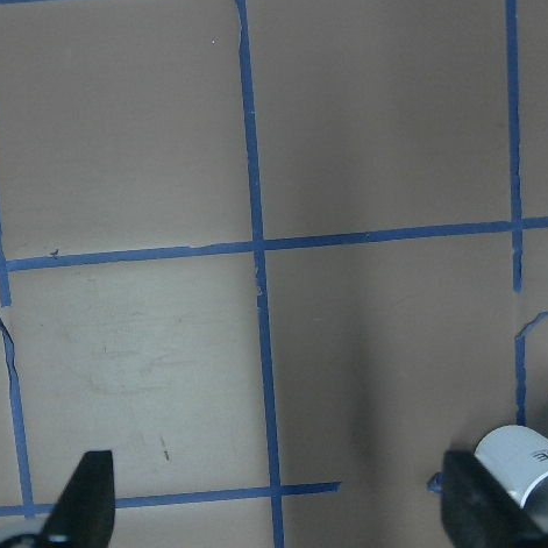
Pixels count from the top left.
Prompt: With respect to the gripper, is the cup at (543, 471) located on the left or on the right? Tell me briefly.
Response: I'd say right.

Prompt: In the wrist camera's image, what's the vertical gap between the cup at (543, 471) and the gripper's pointing direction? Use centimeters. Tell me briefly.
Response: 13.3 centimeters down relative to the gripper axis.

